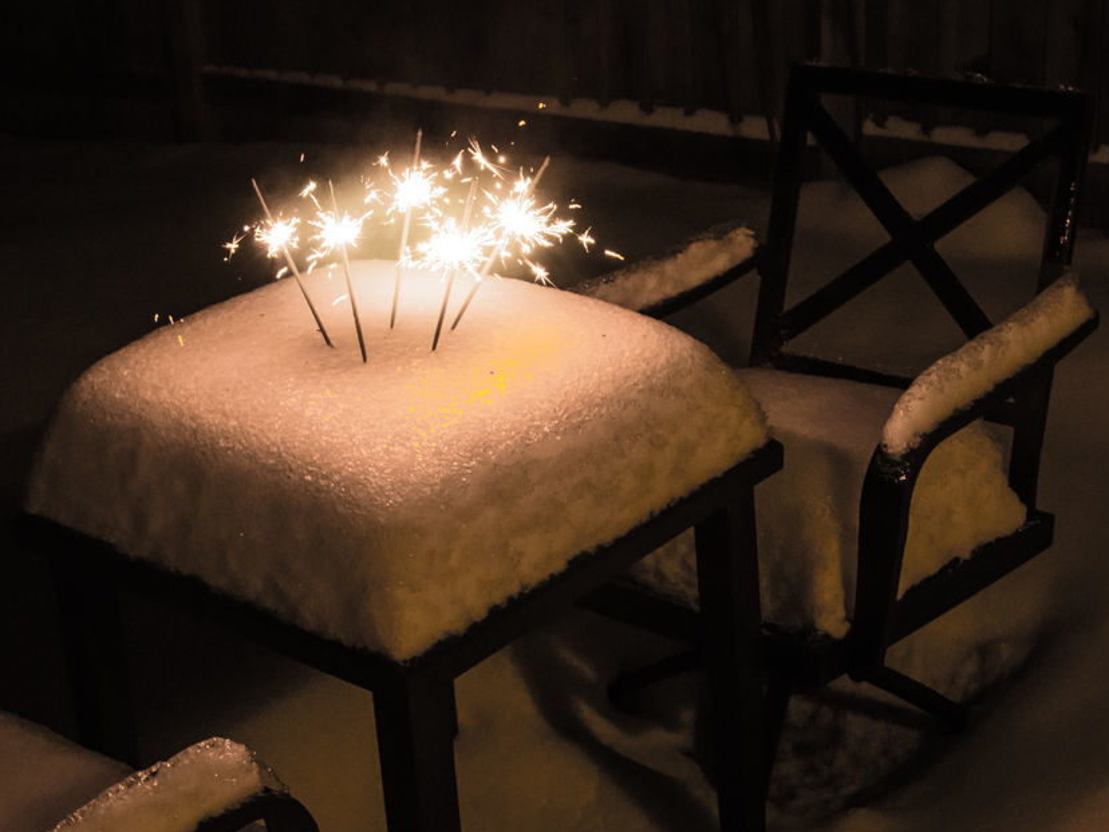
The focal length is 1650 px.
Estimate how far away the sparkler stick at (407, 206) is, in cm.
250.2
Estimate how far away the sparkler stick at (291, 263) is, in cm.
251.0
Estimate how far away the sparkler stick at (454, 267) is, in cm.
239.5
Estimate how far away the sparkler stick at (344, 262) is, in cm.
256.5
